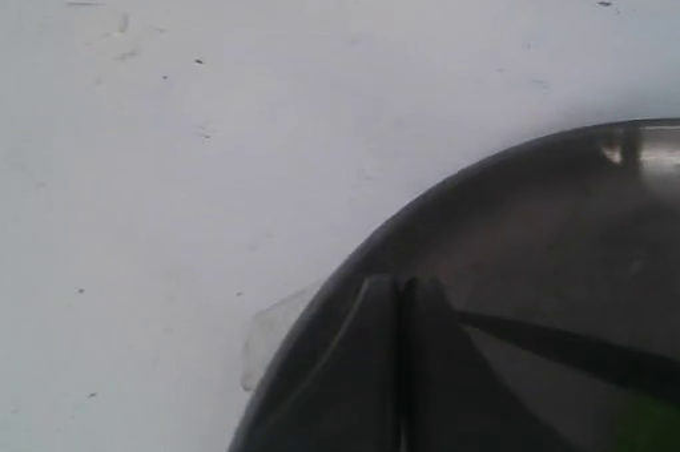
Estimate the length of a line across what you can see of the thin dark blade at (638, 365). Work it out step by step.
Physical size ≈ 1.2 cm
Opposite edges: (631, 389), (644, 351)
Size in the image = √((644 - 631)² + (389 - 351)²) = 40 px
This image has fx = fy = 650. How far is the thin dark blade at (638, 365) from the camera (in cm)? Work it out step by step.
Distance from the camera = focal length × physical size / size in the image = 650 × 1.2 / 40 = 19.5 cm
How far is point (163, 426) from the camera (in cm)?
19.4
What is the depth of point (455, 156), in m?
0.24
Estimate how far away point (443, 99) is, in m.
0.25
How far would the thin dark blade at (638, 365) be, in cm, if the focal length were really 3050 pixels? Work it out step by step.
Distance from the camera = focal length × physical size / size in the image = 3050 × 1.2 / 40 = 91.5 cm
